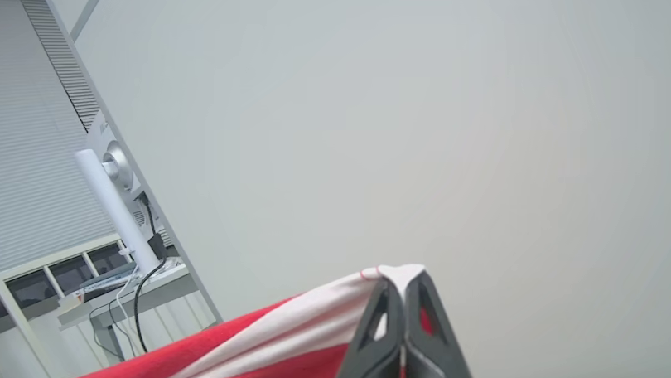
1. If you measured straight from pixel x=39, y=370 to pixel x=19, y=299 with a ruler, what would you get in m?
about 0.29 m
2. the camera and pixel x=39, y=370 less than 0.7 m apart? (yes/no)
no
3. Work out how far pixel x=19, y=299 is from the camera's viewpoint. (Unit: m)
about 1.72 m
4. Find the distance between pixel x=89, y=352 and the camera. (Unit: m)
about 1.80 m
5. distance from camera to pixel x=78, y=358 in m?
about 1.77 m
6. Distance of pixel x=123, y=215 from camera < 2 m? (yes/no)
yes
